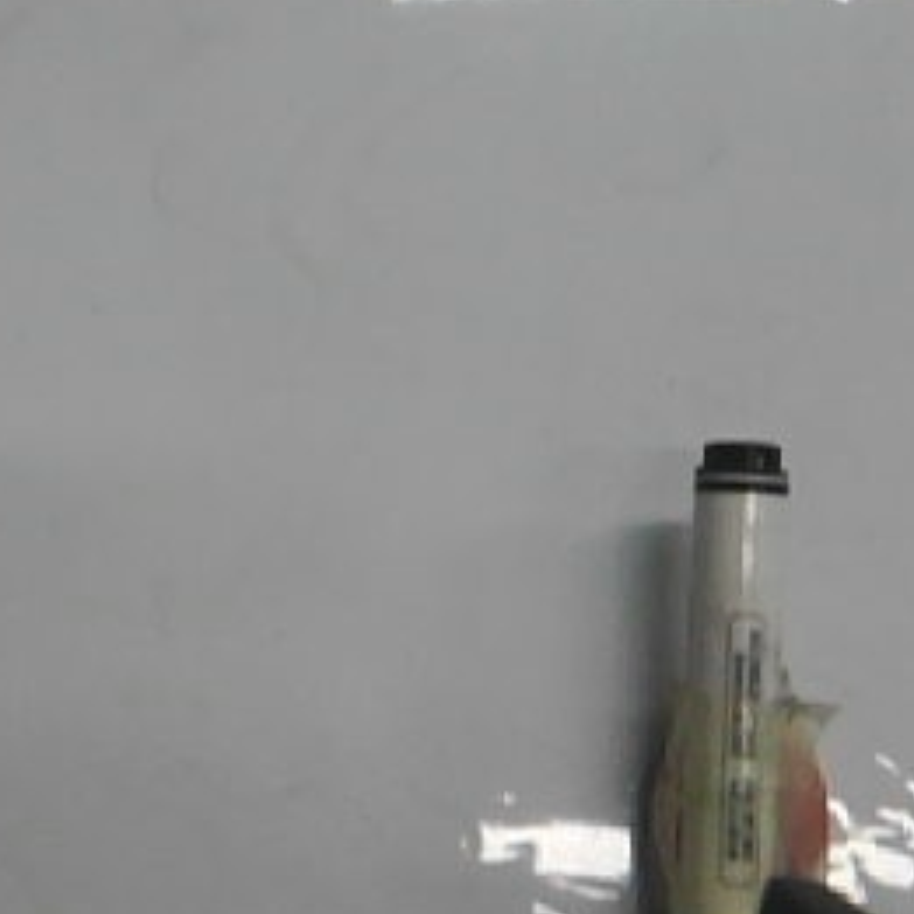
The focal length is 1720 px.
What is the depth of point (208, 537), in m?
0.317
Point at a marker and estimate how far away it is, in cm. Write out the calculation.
Pixel: (740, 814)
Opposite edges: (660, 864), (821, 864)
Size in the image = 821 - 660 = 161 px
Physical size ~ 2.9 cm
Depth = focal length * physical size / size in the image = 1720 * 2.9 / 161 = 31.0 cm
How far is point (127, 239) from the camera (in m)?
0.323
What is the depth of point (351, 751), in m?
0.313
